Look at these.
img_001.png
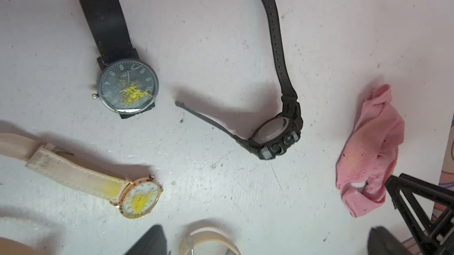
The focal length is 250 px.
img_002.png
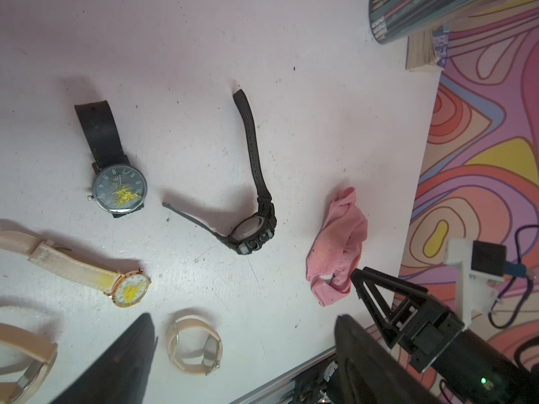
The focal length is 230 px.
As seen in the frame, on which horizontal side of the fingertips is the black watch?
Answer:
left
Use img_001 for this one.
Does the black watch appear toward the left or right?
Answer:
left
